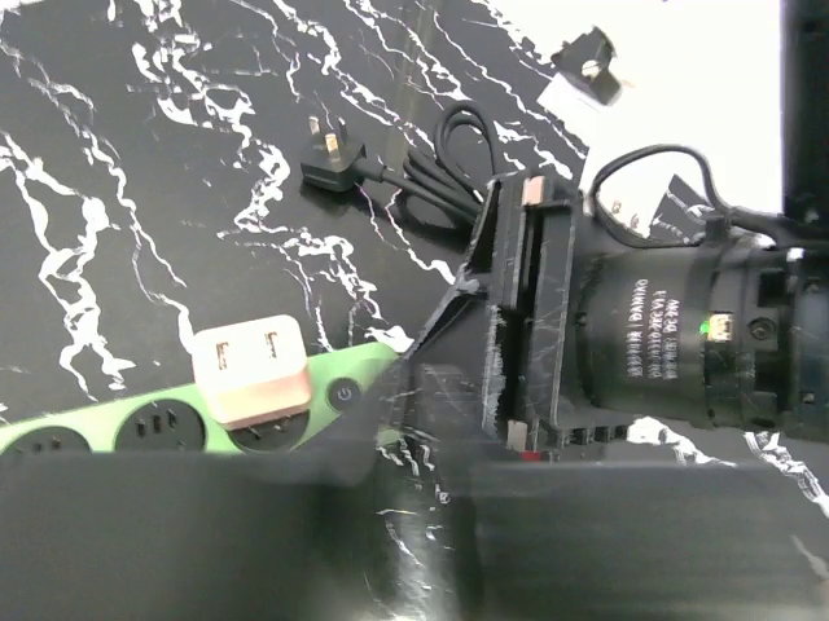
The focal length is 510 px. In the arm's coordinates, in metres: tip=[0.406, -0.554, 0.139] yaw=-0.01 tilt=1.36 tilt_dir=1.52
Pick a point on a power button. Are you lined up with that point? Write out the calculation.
Power button: pixel (343, 391)
Where the gripper would land if it went straight down: (369, 462)
Offset right in the picture ~ -0.017 m
Offset up in the picture ~ 0.025 m
Picture right, in the arm's axes = (cos(yaw), sin(yaw)) = (cos(-0.01), sin(-0.01)) = (1.000, -0.010)
Picture up, in the arm's axes = (-sin(yaw), cos(yaw)) = (0.010, 1.000)
Move = offset right * picture right + offset up * picture up = -0.017 * (1.000, -0.010) + 0.025 * (0.010, 1.000) = (-0.017, 0.025) m
Target = tip + move = (0.406, -0.554) + (-0.017, 0.025) = (0.389, -0.529) m
Distance to move = sqrt((-0.017)**2 + 0.025**2) = 0.030 m
Lined up (within 0.02 m)? 0.030 >= 0.02, so no
